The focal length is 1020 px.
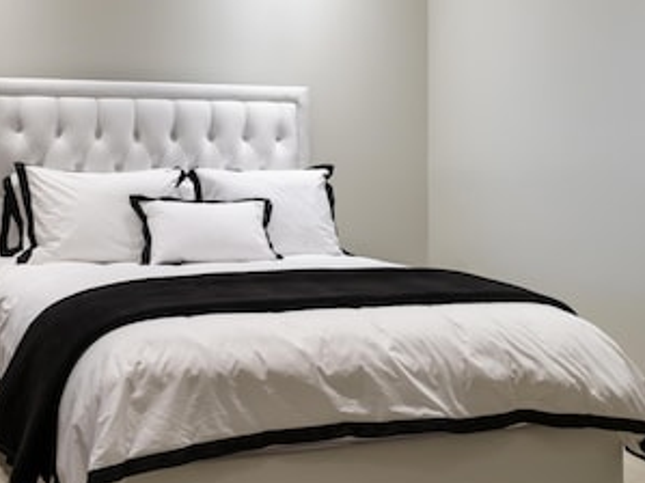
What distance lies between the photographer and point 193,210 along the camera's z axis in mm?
4141

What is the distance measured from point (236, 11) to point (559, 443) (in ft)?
9.07

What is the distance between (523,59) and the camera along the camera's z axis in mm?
4824

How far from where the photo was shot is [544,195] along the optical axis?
4.74 metres

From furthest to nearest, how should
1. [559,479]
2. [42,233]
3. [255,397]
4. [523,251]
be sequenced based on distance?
1. [523,251]
2. [42,233]
3. [559,479]
4. [255,397]

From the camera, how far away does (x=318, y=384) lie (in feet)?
9.03

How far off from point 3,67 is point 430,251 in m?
2.45

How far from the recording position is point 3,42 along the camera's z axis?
4485 millimetres

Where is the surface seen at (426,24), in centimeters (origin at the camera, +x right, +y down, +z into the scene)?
(55, -117, 552)

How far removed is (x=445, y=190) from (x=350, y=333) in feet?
8.75

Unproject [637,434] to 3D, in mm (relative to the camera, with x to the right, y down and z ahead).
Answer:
(911, 558, 3171)

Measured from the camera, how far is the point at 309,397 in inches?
108

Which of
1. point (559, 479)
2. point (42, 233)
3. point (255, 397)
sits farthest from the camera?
point (42, 233)

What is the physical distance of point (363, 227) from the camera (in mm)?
5427

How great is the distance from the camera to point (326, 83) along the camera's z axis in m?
5.28

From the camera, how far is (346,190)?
5.38 meters

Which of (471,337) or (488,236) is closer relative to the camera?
(471,337)

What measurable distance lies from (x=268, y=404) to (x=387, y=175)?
2924 millimetres

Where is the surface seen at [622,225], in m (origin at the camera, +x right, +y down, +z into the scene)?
(1.20, -0.07, 4.32)

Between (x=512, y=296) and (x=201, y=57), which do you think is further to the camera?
(x=201, y=57)

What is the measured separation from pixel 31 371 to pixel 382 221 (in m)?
2.86

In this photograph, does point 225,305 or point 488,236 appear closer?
point 225,305

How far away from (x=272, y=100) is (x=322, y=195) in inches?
26.7
